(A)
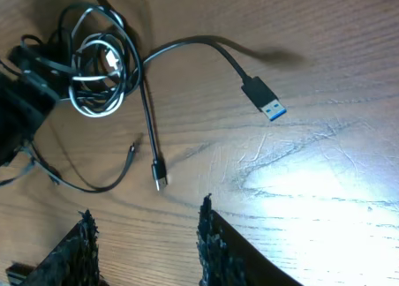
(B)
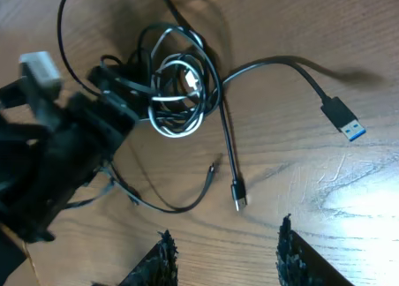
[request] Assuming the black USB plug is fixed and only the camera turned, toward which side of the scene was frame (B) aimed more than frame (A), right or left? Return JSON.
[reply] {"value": "left"}
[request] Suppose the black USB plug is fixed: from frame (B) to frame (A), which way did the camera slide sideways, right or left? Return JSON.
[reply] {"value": "right"}
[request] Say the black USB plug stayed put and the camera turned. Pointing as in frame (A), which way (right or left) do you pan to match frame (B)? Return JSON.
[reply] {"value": "left"}
